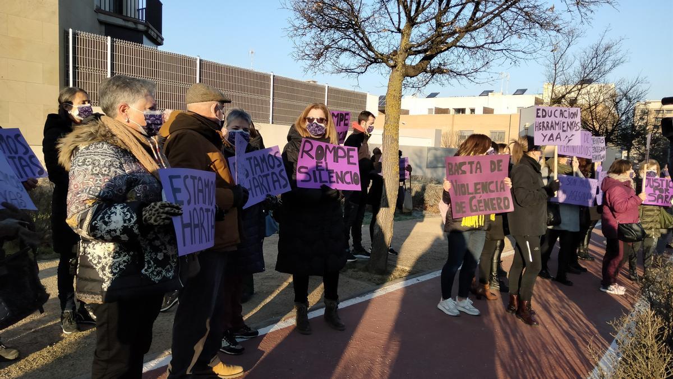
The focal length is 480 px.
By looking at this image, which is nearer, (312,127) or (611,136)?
(312,127)

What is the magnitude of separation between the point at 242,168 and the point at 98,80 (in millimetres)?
17521

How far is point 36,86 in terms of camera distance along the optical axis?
53.3ft

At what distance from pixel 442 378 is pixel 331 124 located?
253cm

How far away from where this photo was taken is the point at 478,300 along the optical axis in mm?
6078

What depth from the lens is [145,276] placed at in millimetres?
2482

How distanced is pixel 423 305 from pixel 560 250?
2.76 m

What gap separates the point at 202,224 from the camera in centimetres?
281

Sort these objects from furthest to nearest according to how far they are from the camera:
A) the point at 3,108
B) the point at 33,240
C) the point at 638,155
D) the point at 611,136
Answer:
the point at 638,155
the point at 611,136
the point at 3,108
the point at 33,240

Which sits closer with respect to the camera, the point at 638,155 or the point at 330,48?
the point at 330,48

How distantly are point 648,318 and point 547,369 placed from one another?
1274 mm

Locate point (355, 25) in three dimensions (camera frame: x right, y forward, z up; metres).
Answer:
(0.28, 7.01, 2.40)

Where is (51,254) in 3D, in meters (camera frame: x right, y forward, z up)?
(-4.20, 7.05, -0.95)

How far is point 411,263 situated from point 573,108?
10.8 feet

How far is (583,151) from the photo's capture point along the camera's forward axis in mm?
7672

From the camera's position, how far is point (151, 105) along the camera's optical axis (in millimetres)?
2689

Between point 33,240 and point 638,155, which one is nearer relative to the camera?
point 33,240

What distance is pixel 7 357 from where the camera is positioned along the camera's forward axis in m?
3.72

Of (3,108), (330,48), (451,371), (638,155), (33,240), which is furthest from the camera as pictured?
(638,155)

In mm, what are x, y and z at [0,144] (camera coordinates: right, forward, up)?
(-3075, 4379, 410)

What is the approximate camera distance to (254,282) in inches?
248

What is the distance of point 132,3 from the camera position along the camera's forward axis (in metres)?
23.9

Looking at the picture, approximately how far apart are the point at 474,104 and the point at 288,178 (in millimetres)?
77935
